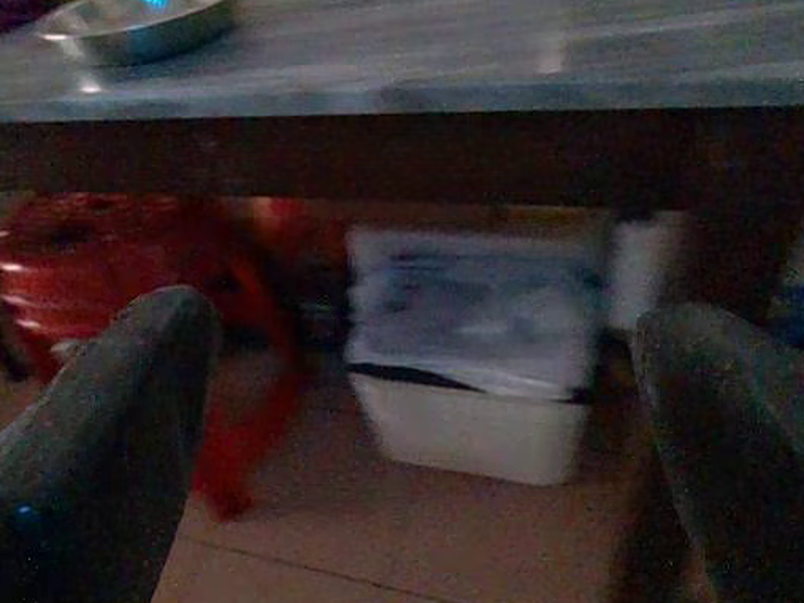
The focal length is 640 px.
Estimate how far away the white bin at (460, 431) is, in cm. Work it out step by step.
Real size ≈ 28.3 cm
Edge pixels: (372, 419), (578, 447)
Size in the image = √((578 − 372)² + (447 − 419)²) = 208 px
Distance from the camera = focal length × real size / size in the image = 640 × 28.3 / 208 = 87.1 cm
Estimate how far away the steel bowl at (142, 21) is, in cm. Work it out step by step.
Real size ≈ 13.4 cm
Edge pixels: (55, 42), (237, 0)
Size in the image = √((237 − 55)² + (42 − 0)²) = 187 px
Distance from the camera = focal length × real size / size in the image = 640 × 13.4 / 187 = 45.9 cm
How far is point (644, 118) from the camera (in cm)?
33.8
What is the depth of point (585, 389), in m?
0.758
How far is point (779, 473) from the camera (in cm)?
6.7
